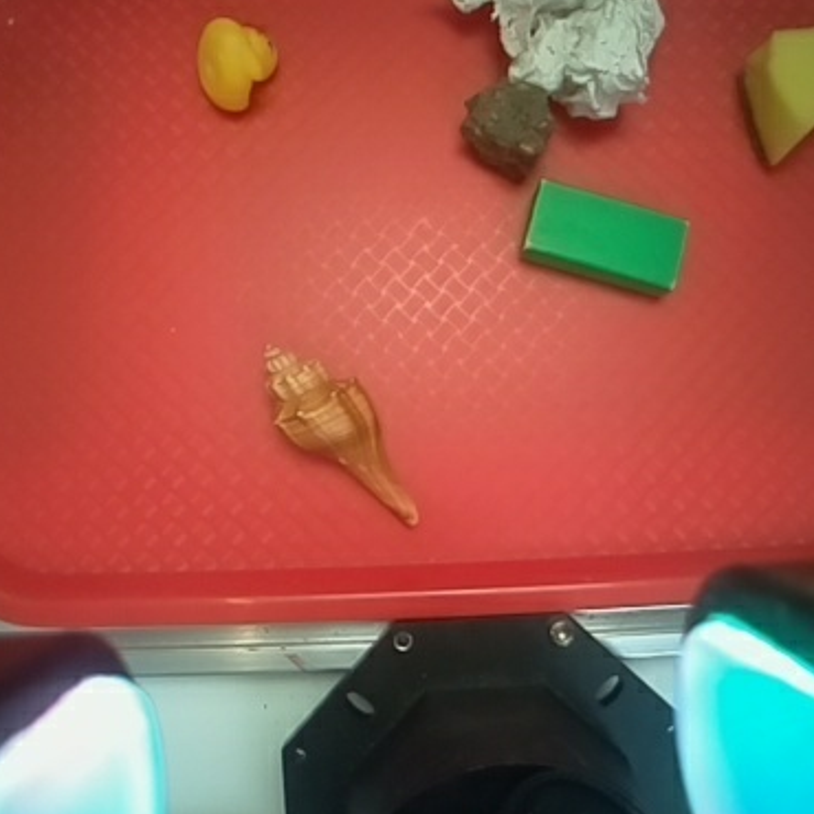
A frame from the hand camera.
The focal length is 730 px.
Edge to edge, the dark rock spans 1.4 in.
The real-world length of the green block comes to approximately 2.4 in.
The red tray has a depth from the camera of 11.0 in.
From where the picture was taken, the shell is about 10.7 in away.
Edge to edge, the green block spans 1.3 in.
